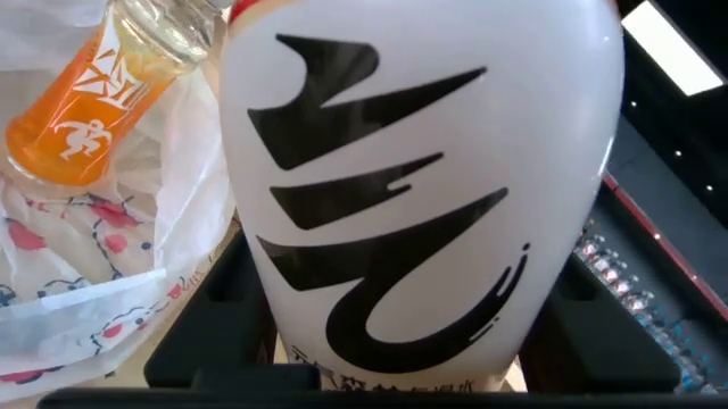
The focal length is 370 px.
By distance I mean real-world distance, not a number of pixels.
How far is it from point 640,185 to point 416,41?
2.911 meters

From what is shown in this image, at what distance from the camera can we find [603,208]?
2296mm

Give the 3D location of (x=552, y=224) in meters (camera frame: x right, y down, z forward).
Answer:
(0.032, 0.003, 0.060)

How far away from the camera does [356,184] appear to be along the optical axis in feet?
0.182

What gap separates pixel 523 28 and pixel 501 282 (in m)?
0.040

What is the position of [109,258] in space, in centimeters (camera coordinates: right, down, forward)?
(-18.9, 4.0, 27.8)

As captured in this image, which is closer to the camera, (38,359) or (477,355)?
(477,355)

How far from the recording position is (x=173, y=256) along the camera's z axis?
0.274 m

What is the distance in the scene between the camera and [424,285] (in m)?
0.063

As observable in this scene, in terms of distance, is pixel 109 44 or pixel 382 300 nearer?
pixel 382 300

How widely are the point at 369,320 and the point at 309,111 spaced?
0.039 meters

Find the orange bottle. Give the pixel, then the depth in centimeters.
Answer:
(108, 84), 22.3 centimeters

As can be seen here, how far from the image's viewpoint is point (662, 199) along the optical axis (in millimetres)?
2302

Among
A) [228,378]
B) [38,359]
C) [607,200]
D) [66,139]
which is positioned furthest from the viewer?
[607,200]

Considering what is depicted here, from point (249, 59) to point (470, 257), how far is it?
0.152ft

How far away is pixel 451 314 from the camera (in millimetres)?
67

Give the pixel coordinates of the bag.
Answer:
(102, 283)

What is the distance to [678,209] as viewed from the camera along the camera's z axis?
2292mm

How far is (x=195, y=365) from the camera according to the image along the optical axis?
6.5cm
